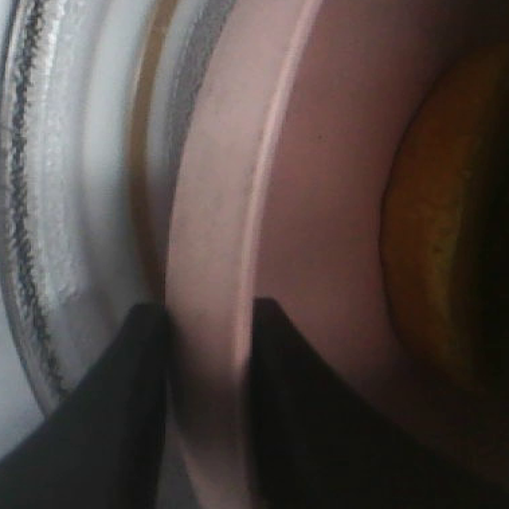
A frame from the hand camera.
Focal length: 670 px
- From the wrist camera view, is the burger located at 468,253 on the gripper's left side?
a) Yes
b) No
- b
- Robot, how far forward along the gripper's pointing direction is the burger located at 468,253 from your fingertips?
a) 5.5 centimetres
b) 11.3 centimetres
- a
